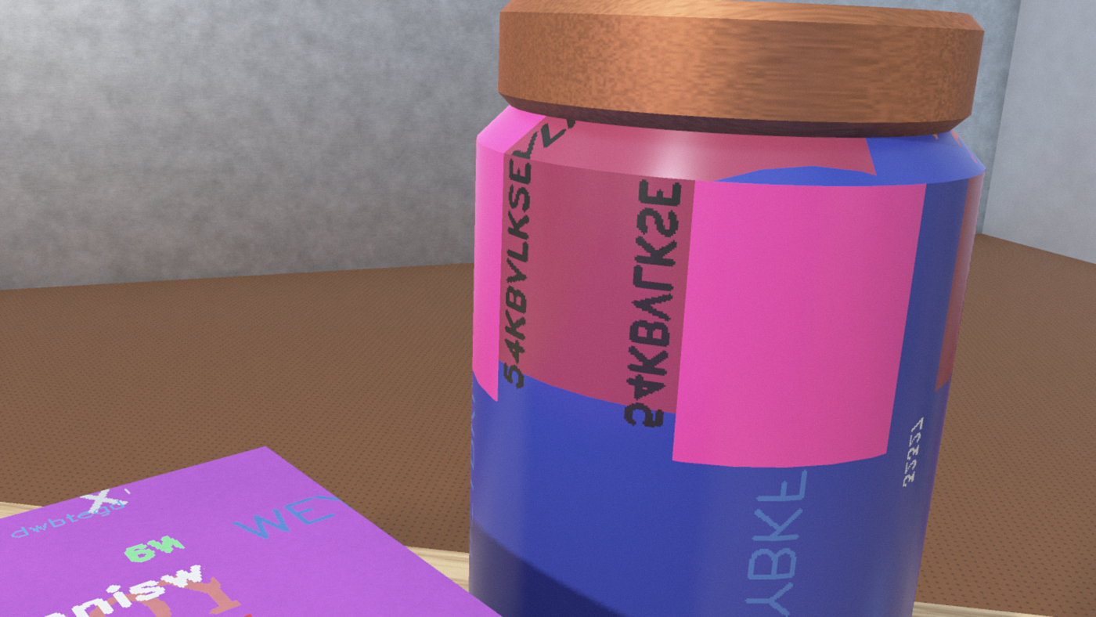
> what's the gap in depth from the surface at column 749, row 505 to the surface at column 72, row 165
2429 mm
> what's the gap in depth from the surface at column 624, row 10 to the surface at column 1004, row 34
3503 mm
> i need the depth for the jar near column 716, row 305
115 mm
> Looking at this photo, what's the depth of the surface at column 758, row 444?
120 mm
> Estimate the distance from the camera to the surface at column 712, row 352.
117 mm
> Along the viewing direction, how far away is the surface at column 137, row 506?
121 mm
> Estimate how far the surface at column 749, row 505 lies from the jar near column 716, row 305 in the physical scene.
27 mm
